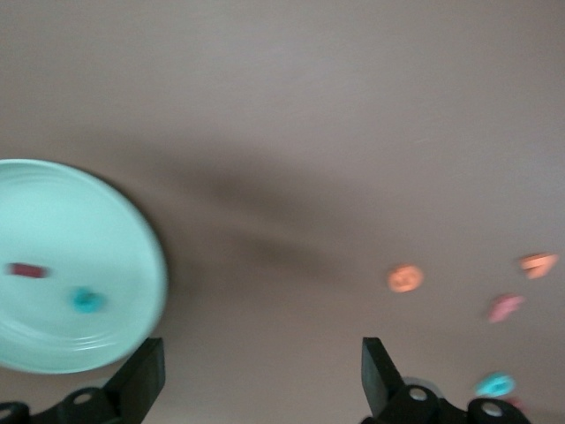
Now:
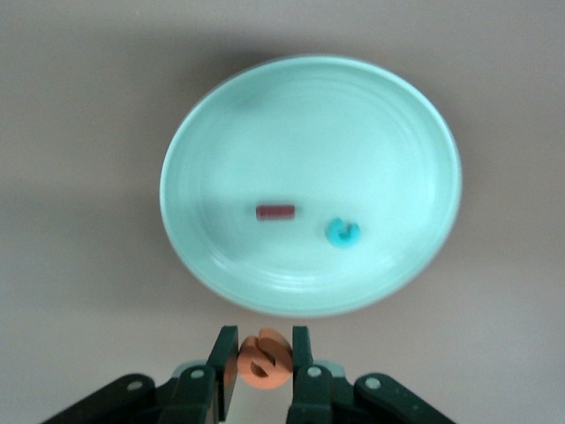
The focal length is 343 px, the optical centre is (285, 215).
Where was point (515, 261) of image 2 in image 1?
[240, 357]
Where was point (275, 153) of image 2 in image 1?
[33, 224]
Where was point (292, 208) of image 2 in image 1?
[42, 270]
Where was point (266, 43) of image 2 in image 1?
[35, 149]
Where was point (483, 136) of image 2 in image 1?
[197, 246]
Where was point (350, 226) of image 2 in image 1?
[91, 295]
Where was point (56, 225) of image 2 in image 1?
out of view
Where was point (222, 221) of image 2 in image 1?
out of view
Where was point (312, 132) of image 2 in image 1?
[63, 215]
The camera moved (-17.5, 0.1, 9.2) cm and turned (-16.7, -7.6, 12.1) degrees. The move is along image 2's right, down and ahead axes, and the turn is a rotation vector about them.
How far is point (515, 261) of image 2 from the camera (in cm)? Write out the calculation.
Match in image 1: (240, 357)
Lens distortion: small
Without the rotation = (240, 357) rotated by (16.7, 7.6, -12.1) degrees = (306, 251)
Shift in x = 306 - 515 = -209 px
Pixels from centre = 306 - 285 = 21 px
Depth = (focal length * move right - pixels from centre * move ahead) / shift = (343 * (-17.5) - 21 * 9.2) / (-209) = (-6002.5 - 193.2) / (-209) = -6195.7 / (-209) = 29.6 cm
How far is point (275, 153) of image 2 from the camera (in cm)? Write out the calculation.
Match in image 1: (33, 224)
Lens distortion: small
Without the rotation = (33, 224) rotated by (16.7, 7.6, -12.1) degrees = (91, 171)
Shift in x = 91 - 275 = -184 px
Pixels from centre = 91 - 285 = -194 px
Depth = (focal length * move right - pixels from centre * move ahead) / shift = (343 * (-17.5) - (-194) * 9.2) / (-184) = (-6002.5 - (-1784.8)) / (-184) = -4217.7 / (-184) = 22.9 cm
